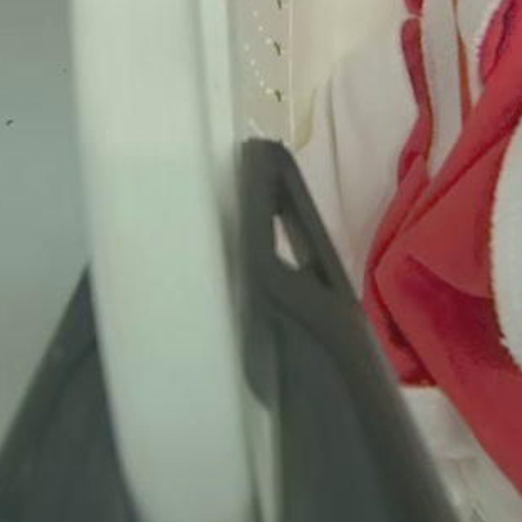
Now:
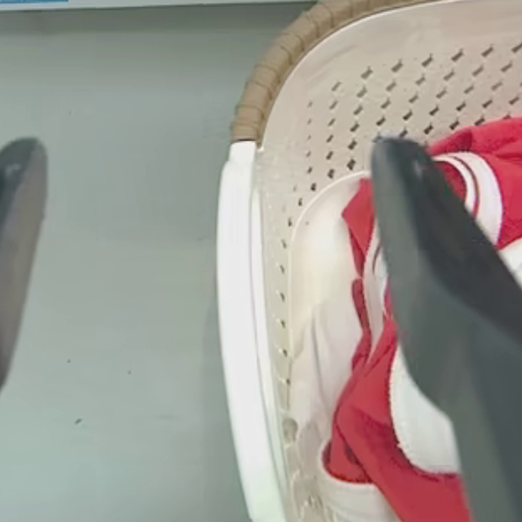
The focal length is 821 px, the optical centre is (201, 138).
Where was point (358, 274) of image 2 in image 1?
[412, 11]
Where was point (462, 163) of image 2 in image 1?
out of view
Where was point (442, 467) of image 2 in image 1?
out of view
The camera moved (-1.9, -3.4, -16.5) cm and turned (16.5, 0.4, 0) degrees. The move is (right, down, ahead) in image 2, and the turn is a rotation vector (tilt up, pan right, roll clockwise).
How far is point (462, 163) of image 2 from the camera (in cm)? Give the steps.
In image 1: out of view, so can't triangulate
Depth ≈ 35.9 cm
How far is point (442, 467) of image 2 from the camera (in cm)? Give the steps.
In image 1: out of view, so can't triangulate
Depth ≈ 30.0 cm
